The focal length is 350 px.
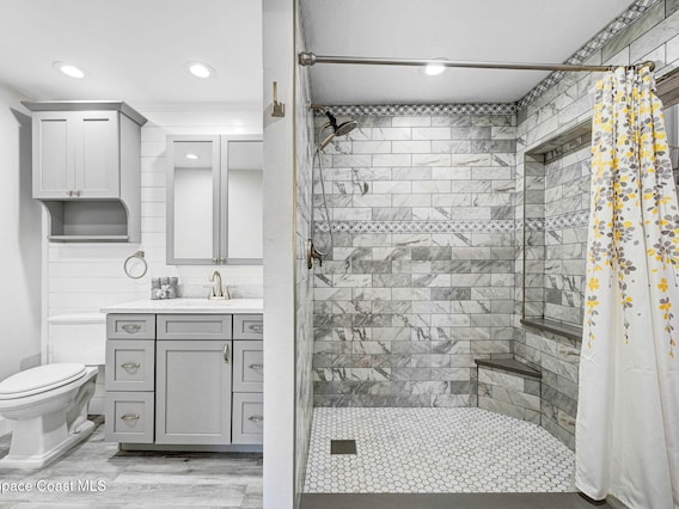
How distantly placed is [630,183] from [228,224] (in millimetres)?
2476

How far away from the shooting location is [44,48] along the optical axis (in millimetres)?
2130

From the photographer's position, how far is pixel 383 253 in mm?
2895

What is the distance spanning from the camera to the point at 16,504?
5.77 ft

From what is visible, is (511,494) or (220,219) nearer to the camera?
(511,494)

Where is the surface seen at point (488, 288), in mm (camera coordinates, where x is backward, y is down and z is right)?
(-2915, 277, 1208)

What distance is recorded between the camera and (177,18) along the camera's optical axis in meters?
1.91

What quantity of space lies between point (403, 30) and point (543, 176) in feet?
5.28

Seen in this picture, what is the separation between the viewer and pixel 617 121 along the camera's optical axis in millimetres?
1709

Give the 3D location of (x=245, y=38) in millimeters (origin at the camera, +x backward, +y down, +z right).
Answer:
(-2100, -1303, -570)

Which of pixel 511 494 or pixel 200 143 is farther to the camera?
pixel 200 143

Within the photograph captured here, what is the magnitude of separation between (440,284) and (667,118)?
1687mm

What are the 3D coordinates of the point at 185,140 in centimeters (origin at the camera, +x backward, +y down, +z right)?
(-275, -91, -123)

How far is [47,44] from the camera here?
6.88 ft

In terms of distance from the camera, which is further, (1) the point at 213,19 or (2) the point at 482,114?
(2) the point at 482,114

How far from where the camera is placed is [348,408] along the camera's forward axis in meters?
2.87

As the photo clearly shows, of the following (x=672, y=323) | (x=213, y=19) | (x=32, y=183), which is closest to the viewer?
(x=672, y=323)

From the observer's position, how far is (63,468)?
6.79 ft

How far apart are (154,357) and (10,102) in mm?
2262

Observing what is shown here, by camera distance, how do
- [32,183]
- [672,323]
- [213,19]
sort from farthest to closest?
[32,183] > [213,19] > [672,323]

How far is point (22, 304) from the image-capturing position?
2.65m

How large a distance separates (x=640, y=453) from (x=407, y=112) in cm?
254

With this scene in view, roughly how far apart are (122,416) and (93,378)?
1.65 feet
